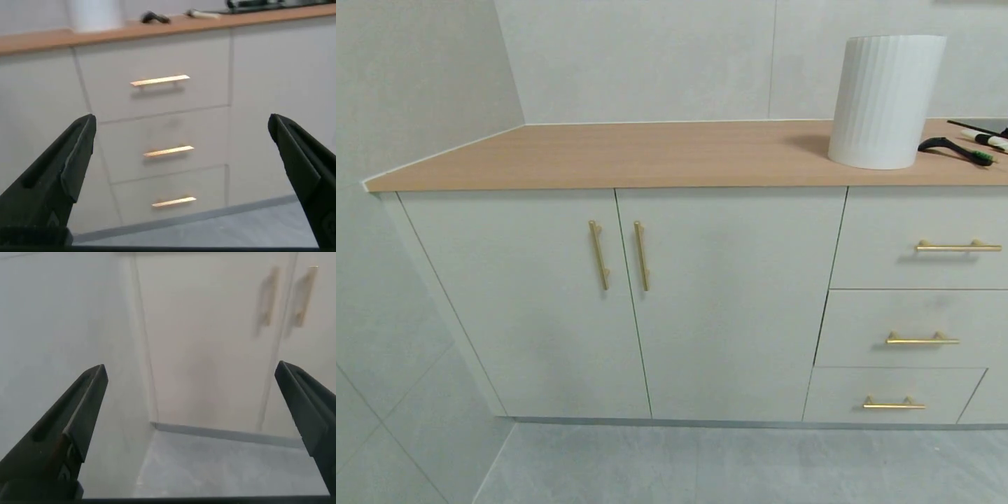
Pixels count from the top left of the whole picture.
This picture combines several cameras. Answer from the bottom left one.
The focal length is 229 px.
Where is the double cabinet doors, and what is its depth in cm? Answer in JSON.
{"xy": [233, 343], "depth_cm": 63.4}
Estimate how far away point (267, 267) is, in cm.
51.0
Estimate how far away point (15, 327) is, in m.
0.339
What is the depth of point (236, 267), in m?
0.523
